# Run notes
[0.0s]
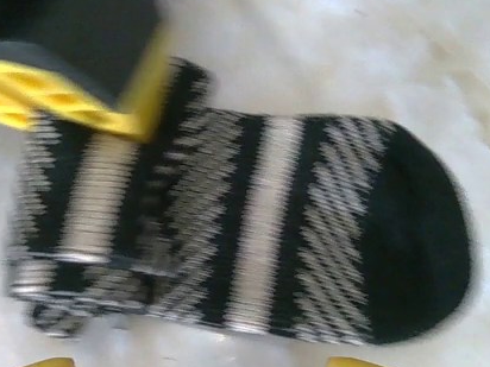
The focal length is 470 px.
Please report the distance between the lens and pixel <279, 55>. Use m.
0.198
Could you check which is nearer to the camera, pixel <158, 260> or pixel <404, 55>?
pixel <158, 260>
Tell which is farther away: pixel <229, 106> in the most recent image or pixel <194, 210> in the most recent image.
pixel <229, 106> in the most recent image
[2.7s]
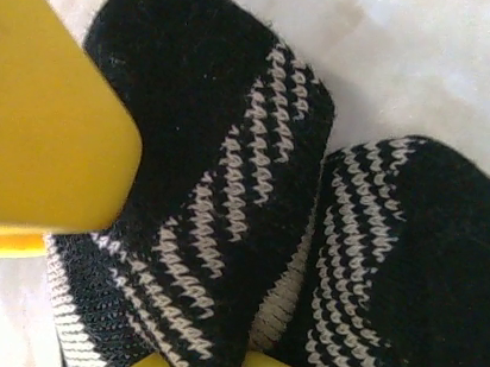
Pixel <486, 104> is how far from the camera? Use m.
0.089
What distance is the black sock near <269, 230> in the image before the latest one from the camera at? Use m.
0.155
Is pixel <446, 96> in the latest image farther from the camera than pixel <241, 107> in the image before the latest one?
no
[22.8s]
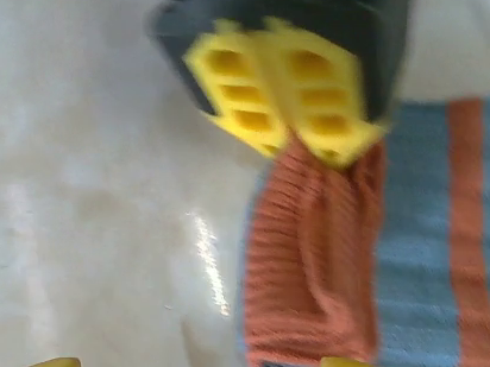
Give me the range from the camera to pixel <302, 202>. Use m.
0.136
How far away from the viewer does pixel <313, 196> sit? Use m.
0.136
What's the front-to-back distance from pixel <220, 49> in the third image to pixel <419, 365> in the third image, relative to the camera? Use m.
0.033
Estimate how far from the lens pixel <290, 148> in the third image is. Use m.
0.133
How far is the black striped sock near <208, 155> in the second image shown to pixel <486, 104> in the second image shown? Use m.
0.051
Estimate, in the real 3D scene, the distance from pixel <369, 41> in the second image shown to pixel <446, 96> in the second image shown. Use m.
0.023
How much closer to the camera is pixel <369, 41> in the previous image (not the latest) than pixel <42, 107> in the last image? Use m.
0.057
